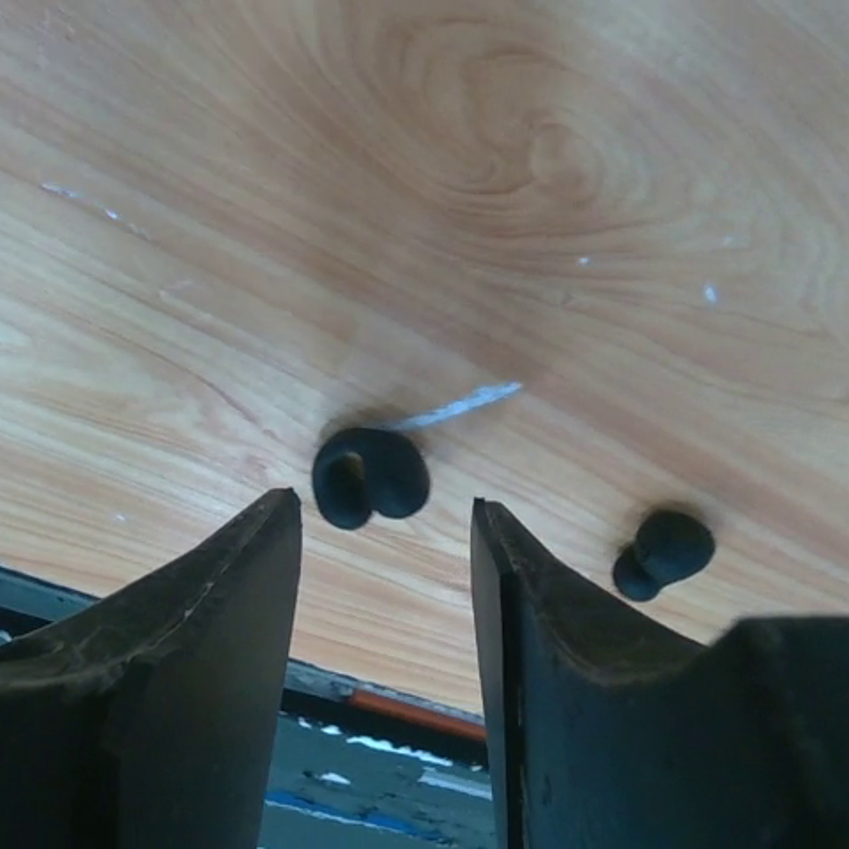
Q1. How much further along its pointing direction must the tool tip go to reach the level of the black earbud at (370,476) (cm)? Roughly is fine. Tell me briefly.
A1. Looks like 1 cm.

